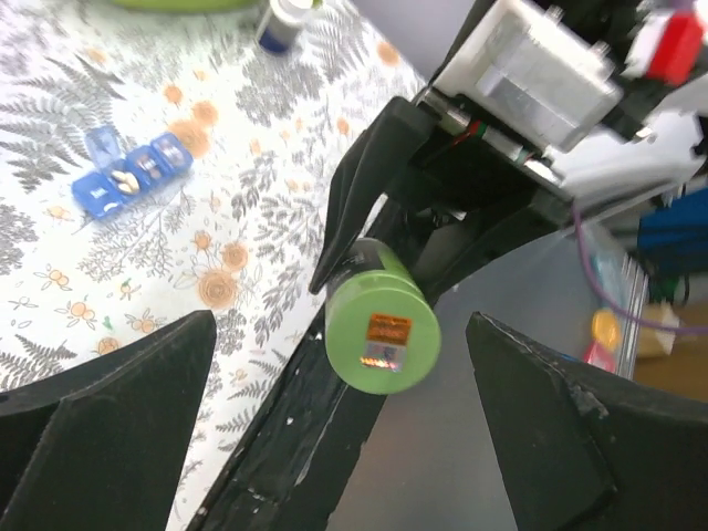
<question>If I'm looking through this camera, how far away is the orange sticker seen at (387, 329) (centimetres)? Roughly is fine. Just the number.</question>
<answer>19</answer>
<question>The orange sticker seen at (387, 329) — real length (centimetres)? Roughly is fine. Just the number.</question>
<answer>2</answer>
